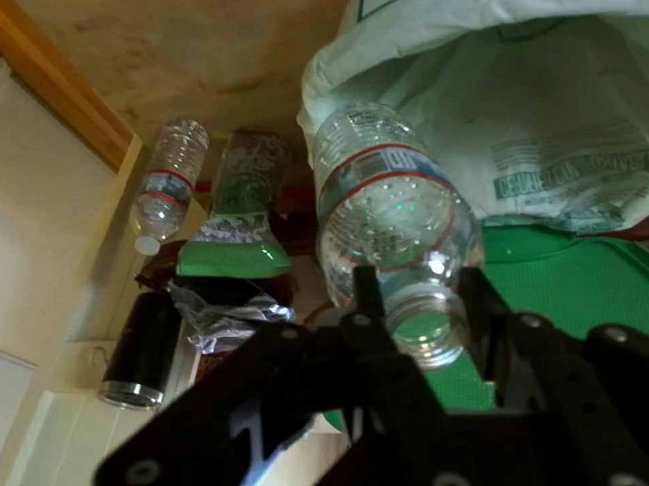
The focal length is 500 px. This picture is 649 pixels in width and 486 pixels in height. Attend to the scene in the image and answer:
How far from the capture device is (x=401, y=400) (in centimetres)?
9.0

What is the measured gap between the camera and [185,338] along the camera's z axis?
0.774 meters

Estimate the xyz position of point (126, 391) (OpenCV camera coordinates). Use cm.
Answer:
(-26.8, 20.1, 67.1)

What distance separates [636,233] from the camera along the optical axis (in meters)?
0.562

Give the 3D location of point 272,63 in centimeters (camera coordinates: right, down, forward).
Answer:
(-6.1, -21.0, 58.0)

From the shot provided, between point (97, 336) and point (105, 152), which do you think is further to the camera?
point (105, 152)

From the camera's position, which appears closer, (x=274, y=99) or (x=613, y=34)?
(x=613, y=34)

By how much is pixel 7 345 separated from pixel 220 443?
6.279 ft

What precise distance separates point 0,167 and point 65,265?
0.417 meters

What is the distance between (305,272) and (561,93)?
392 mm

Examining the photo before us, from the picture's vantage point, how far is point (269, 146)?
65.4 cm

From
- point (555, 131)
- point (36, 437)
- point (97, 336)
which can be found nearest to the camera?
point (555, 131)

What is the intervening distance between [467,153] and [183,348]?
1.775ft

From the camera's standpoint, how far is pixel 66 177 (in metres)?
1.943

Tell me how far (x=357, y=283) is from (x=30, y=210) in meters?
1.964

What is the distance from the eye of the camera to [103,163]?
211.8 cm

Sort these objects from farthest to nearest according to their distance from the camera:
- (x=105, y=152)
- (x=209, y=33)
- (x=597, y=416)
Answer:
(x=105, y=152) > (x=209, y=33) > (x=597, y=416)

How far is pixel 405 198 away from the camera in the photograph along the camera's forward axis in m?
0.183

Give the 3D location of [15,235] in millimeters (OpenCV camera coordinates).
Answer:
(-1078, -27, 1731)

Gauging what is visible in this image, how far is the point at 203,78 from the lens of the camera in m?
0.608

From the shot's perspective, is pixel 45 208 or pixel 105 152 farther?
pixel 105 152

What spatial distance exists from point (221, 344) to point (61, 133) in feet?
5.264

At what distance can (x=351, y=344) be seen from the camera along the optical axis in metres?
0.115
